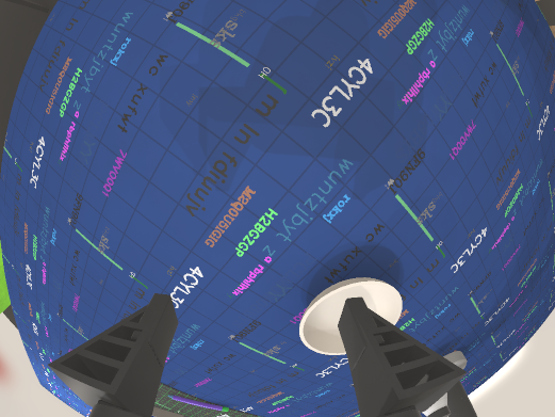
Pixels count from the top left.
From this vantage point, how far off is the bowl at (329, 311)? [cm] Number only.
18.1
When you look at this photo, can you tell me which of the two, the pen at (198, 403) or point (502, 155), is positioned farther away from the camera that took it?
pen at (198, 403)
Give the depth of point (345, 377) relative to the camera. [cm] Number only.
22.9
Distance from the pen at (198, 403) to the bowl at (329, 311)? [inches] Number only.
10.6
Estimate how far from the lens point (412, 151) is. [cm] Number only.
14.1
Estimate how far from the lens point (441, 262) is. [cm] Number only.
17.4
